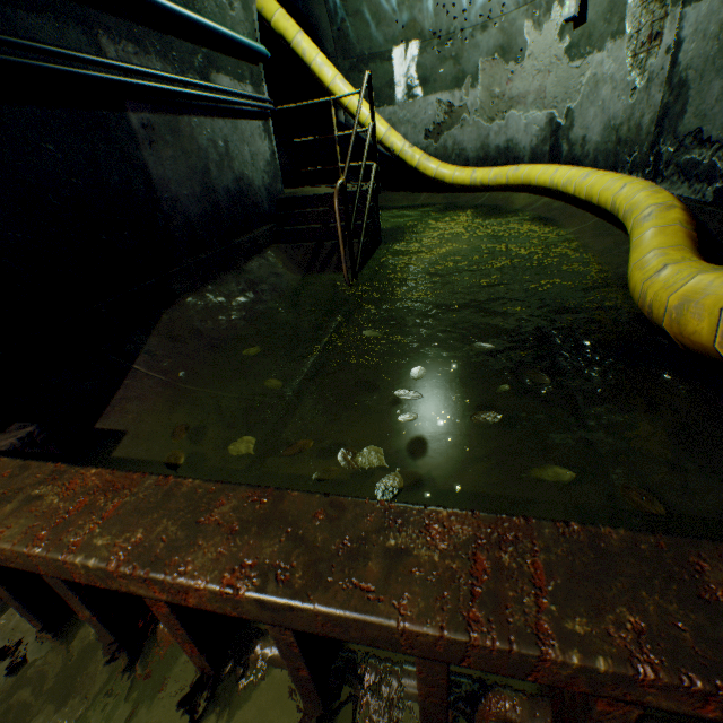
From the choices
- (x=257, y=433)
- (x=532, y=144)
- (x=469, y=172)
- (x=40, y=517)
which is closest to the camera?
(x=40, y=517)

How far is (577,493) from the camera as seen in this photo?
1616 mm

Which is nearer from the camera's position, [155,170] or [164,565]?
[164,565]

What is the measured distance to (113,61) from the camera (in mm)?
2523

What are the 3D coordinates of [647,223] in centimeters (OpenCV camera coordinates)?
(230, -111, 290)

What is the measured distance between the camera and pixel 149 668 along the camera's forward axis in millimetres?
1125

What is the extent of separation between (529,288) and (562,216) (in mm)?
2762

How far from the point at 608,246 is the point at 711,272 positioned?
2363 millimetres

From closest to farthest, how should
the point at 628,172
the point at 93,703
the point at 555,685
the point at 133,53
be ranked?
the point at 555,685 < the point at 93,703 < the point at 133,53 < the point at 628,172

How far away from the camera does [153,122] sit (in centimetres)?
301

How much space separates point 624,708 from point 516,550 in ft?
0.86

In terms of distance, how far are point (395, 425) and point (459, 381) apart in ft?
2.01

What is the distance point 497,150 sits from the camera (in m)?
7.50

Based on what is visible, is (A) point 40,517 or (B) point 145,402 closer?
(A) point 40,517

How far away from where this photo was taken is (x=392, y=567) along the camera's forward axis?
673 mm

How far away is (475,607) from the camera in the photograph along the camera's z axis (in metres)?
0.60

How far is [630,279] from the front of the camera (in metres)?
2.56

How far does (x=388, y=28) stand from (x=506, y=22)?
8.04ft

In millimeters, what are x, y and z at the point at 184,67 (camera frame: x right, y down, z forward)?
(-1626, -2706, 3324)

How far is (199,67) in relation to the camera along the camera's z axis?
3510 millimetres

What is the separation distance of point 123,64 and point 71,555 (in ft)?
10.9

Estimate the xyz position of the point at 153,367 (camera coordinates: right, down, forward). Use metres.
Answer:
(-1.42, 0.04, 2.46)

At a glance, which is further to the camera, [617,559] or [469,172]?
[469,172]
